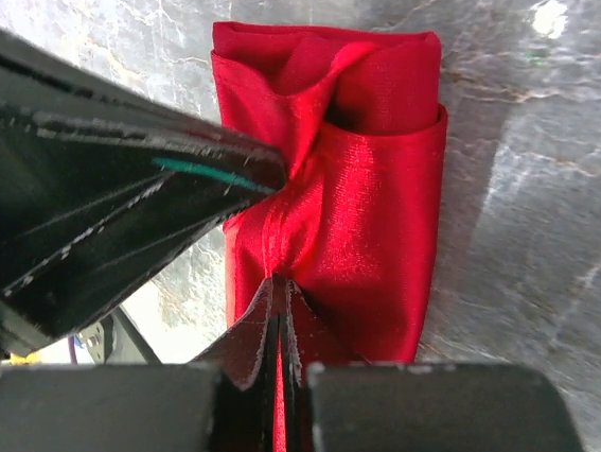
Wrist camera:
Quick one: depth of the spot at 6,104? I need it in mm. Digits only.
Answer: 72
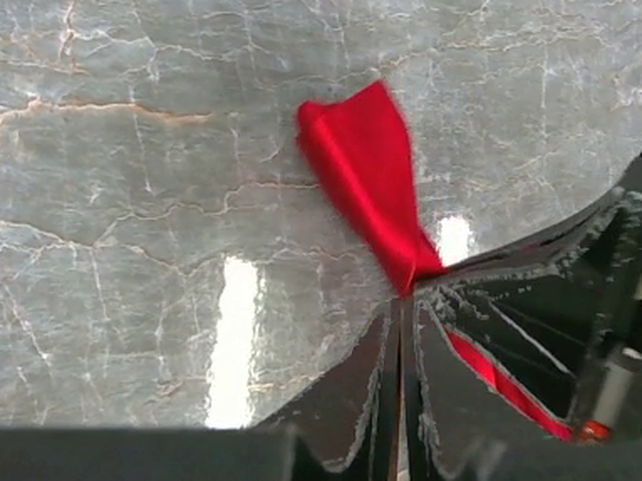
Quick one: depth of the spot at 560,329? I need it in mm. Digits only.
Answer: 214
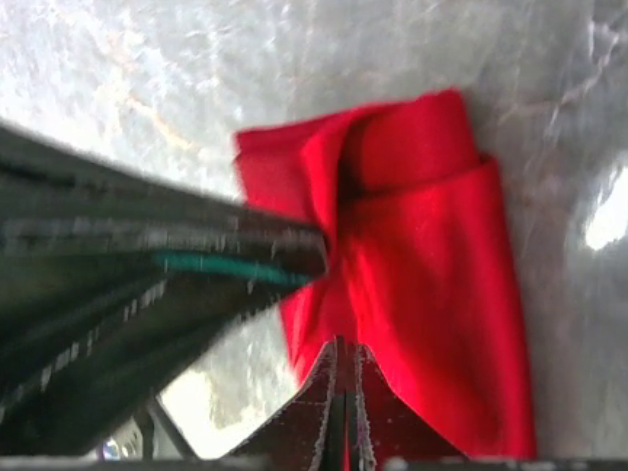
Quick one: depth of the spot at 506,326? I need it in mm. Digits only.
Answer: 124
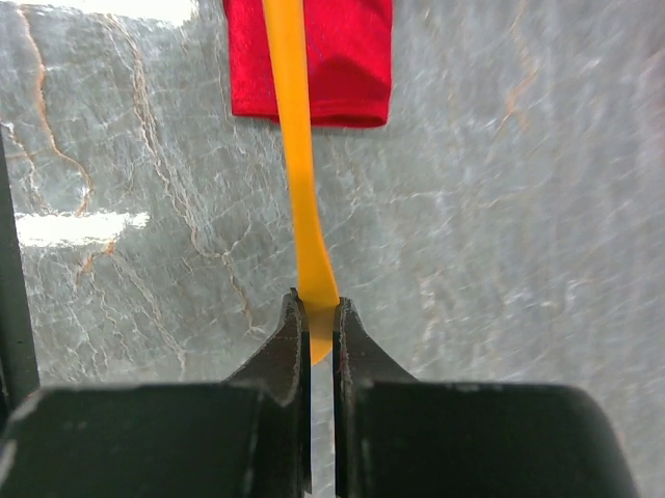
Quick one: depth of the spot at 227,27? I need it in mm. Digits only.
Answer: 208
